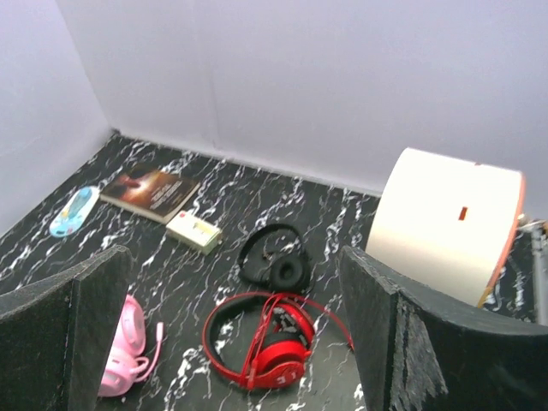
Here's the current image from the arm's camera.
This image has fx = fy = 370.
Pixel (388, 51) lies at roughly 69.3 cm from the camera.
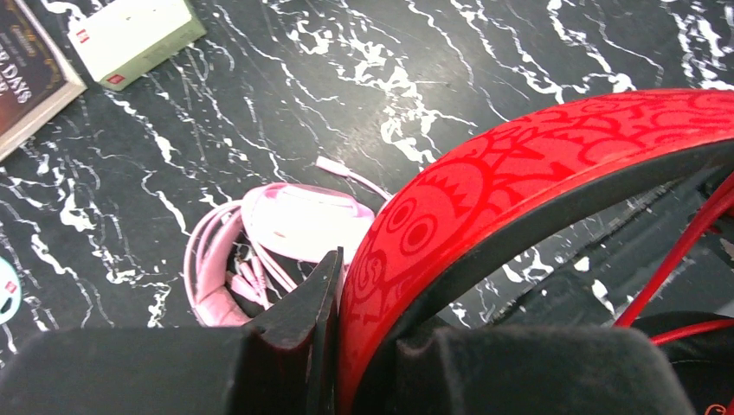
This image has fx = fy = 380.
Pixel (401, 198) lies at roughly 9.4 cm from the camera.
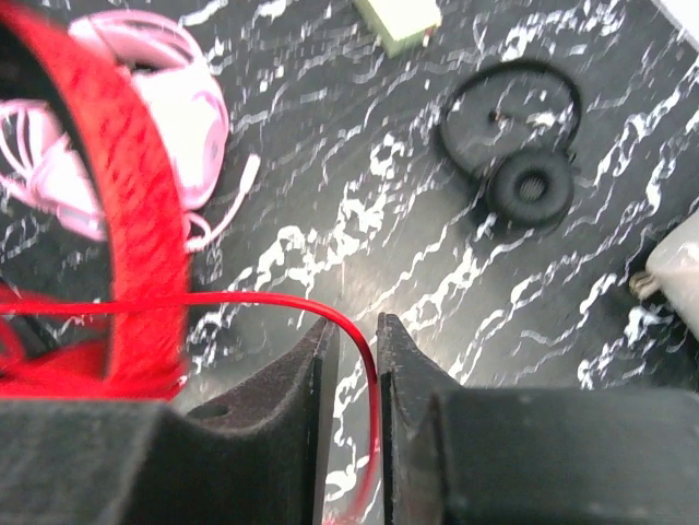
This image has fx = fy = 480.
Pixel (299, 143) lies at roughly 45.9 cm from the camera.
